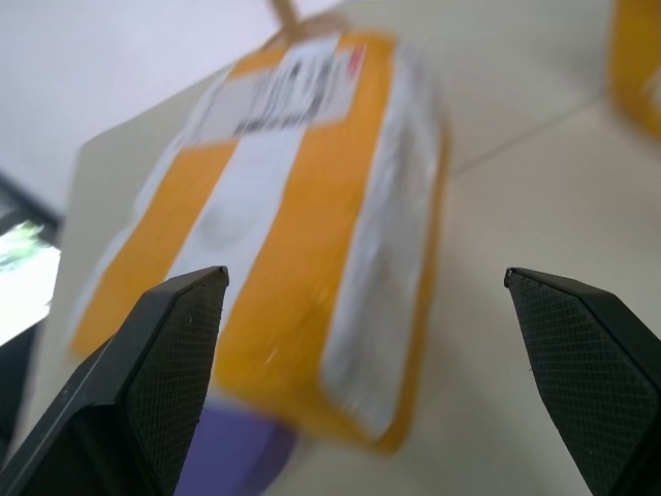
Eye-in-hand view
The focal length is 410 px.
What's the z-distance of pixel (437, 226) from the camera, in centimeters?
About 29.2 cm
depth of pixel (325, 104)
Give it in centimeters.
About 25.9 cm
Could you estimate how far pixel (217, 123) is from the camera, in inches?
About 11.7 in
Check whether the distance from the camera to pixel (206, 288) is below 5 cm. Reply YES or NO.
NO
